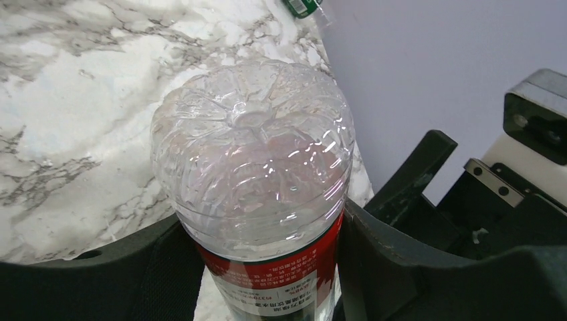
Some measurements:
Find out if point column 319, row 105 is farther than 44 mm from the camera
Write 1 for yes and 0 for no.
1

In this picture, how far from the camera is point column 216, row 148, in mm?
roughly 91 mm

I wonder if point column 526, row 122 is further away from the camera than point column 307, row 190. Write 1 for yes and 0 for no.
1

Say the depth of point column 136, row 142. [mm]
roughly 290 mm

